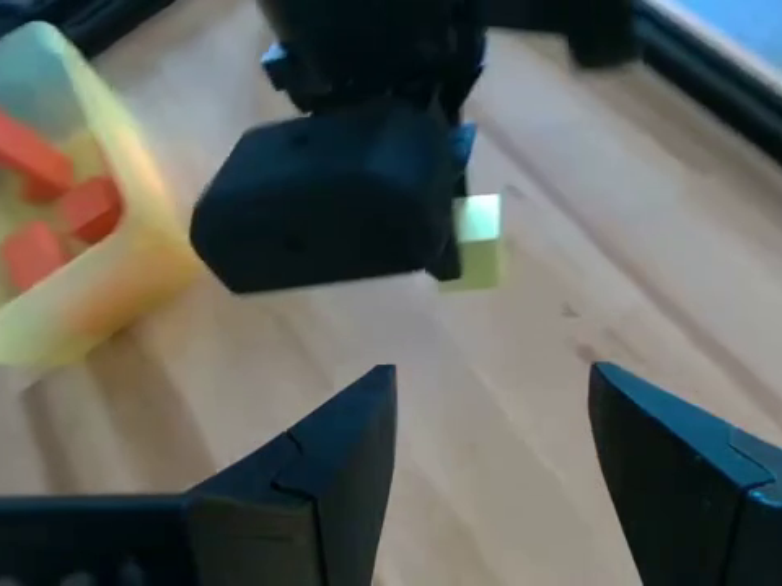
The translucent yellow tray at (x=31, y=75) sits 33.3 centimetres from the camera.
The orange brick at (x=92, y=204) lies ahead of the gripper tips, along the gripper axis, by 20.9 centimetres.
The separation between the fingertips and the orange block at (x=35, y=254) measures 34.0 centimetres.
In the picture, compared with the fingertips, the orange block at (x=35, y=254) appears higher.
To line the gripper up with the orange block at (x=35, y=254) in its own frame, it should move 26.4 centimetres to the left and 3.4 centimetres down.
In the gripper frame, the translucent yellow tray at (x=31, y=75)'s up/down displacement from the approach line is 6.9 centimetres up.
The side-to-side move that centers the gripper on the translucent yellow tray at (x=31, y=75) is 27.6 centimetres to the left.
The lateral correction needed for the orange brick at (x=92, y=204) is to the left.
